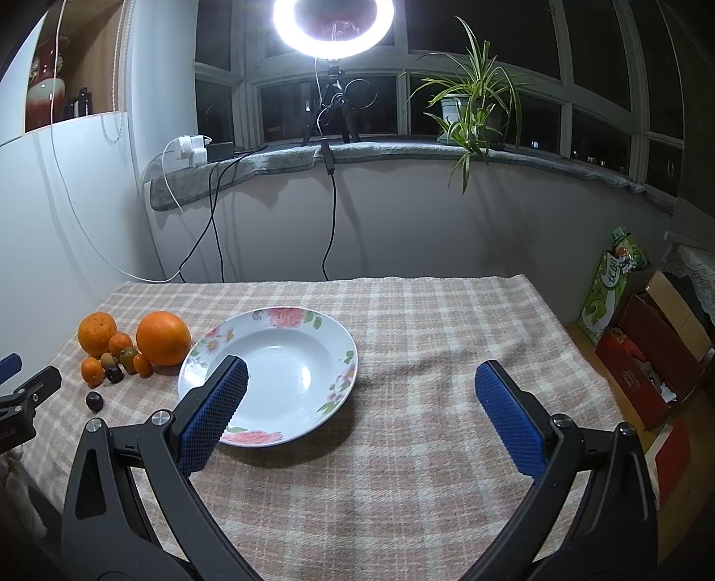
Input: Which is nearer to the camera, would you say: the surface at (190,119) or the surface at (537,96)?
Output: surface at (190,119)
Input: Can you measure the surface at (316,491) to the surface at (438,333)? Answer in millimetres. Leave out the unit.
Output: 221
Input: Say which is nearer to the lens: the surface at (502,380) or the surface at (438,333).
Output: surface at (502,380)
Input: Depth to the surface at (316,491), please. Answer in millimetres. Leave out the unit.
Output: 159
